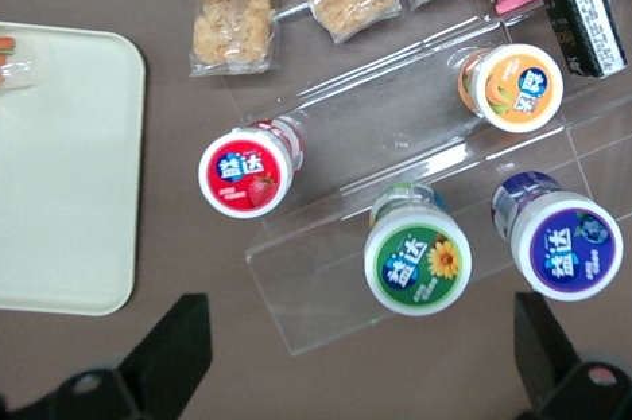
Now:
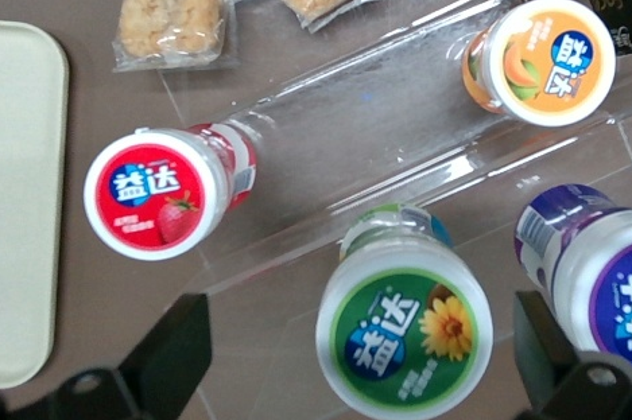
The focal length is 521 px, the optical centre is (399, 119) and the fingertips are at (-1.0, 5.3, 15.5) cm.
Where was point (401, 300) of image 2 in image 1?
[416, 242]
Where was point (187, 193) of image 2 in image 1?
[269, 173]
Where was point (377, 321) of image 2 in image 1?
[402, 254]
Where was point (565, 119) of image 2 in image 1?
[527, 127]
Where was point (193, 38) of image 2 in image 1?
[252, 51]
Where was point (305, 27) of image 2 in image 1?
[337, 43]
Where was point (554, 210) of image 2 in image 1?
[517, 188]
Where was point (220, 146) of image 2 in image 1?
[281, 138]
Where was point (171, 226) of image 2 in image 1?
[257, 195]
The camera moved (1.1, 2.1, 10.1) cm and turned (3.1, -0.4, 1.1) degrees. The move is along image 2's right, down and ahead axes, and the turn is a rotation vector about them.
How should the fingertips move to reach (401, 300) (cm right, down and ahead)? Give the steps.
In image 1: (416, 242)
Lens distortion: small
With the camera's turn undone = (416, 242) rotated by (-3.1, 0.4, -1.1) degrees = (423, 272)
Shift in y = 272 - 300 = -28 px
Pixels from centre = 272 - 119 = 153 px
Depth = (focal length * move down - pixels from centre * move ahead) / shift = (521 * 2.1 - 153 * 10.1) / (-28) = (1094.1 - 1545.3) / (-28) = -451.2 / (-28) = 16.1 cm
Right of the camera = (x - centre x) * depth / focal length = (401 - 399) * 16.1 / 521 = 0.1 cm
Down from the camera = (y - centre y) * depth / focal length = (300 - 119) * 16.1 / 521 = 5.6 cm
From the fingertips = (right, down, depth) - fingertips = (0.1, 5.6, 16.1) - (-1.0, 5.3, 15.5) = (1.1, 0.3, 0.6) cm
Would closing now pinch that exact spot? maybe
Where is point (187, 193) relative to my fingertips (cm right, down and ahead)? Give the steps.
In image 1: (269, 173)
Lens distortion: small
With the camera's turn undone = (269, 173) rotated by (-3.1, 0.4, -1.1) degrees = (273, 204)
Shift in x = 273 - 187 = 86 px
Pixels from centre = 273 - 399 = -126 px
Depth = (focal length * move right - pixels from centre * move ahead) / shift = (521 * 1.1 - (-126) * 10.1) / 86 = (573.1 - (-1272.6)) / 86 = 1845.7 / 86 = 21.5 cm
Right of the camera = (x - centre x) * depth / focal length = (187 - 399) * 21.5 / 521 = -8.7 cm
Down from the camera = (y - centre y) * depth / focal length = (193 - 119) * 21.5 / 521 = 3.1 cm
From the fingertips = (right, down, depth) - fingertips = (-8.7, 3.1, 21.5) - (-1.0, 5.3, 15.5) = (-7.7, -2.2, 6.0) cm
Would closing now pinch that exact spot? no
